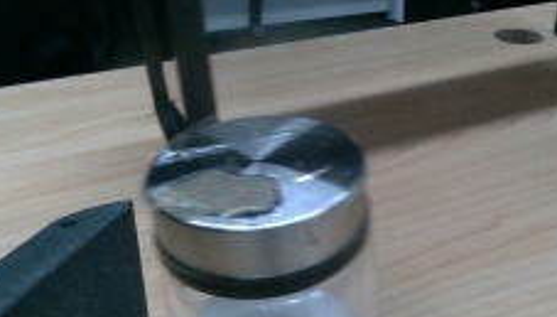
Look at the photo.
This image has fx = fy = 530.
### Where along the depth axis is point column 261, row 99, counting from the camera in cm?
37.7

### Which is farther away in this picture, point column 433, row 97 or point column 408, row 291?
point column 433, row 97

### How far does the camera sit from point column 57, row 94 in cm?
40.7

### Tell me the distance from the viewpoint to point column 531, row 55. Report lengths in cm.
43.1

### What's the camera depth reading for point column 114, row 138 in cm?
34.2

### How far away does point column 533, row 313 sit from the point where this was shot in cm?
19.2

